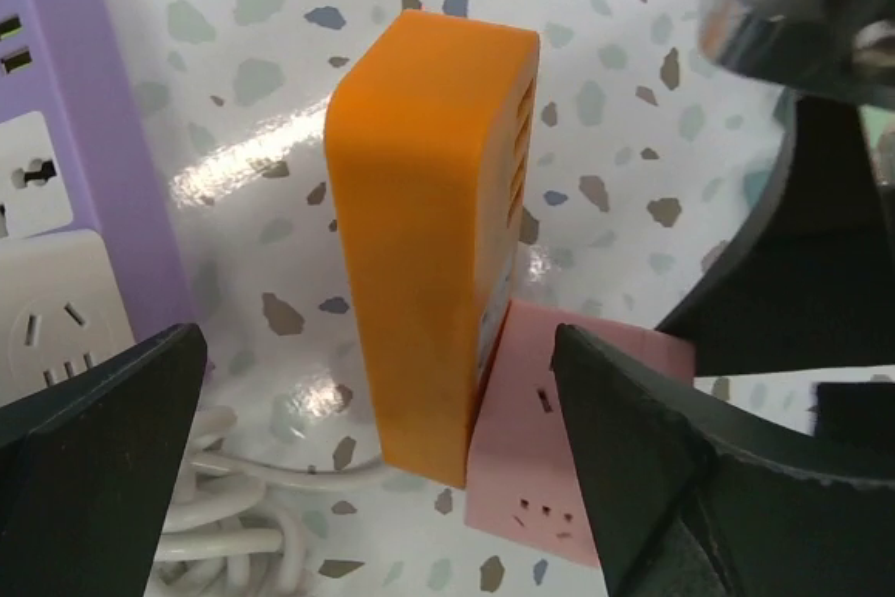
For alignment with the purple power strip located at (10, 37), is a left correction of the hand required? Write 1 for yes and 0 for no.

1

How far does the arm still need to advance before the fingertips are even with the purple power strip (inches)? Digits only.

3.1

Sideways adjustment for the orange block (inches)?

right: 0.4

